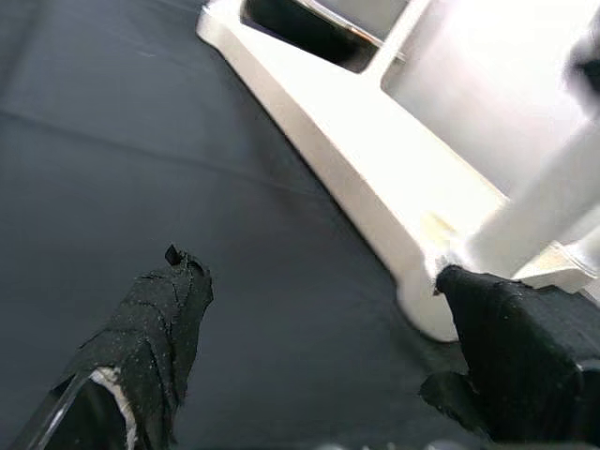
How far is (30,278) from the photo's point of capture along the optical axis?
0.14m

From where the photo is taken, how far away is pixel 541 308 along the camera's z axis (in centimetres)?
7.2

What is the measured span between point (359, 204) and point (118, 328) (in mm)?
250

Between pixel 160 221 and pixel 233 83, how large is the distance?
0.879 feet

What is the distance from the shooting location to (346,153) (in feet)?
1.06

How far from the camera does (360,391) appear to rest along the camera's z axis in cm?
17.9

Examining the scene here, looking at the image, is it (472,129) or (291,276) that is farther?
(472,129)

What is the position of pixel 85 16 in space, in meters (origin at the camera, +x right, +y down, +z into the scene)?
(-0.206, -0.197, 0.362)

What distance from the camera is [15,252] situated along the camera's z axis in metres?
0.15

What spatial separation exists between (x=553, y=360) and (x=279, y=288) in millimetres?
153

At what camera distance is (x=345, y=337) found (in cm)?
20.2

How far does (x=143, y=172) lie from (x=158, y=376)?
0.589 ft

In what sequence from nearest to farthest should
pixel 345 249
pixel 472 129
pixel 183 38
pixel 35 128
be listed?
pixel 35 128, pixel 345 249, pixel 183 38, pixel 472 129

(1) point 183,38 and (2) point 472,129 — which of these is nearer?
(1) point 183,38

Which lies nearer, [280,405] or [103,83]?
[280,405]

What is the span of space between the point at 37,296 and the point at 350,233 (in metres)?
0.20

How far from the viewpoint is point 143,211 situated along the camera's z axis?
201mm

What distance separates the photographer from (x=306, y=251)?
9.60 inches

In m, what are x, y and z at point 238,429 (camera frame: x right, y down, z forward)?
(-0.023, 0.073, 0.135)

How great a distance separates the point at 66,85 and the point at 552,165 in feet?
0.96

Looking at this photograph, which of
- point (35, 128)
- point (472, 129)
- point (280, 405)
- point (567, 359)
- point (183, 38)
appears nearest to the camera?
point (567, 359)

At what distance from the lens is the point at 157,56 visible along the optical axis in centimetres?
37.4

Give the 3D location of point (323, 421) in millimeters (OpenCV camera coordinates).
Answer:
(8, 81, 156)
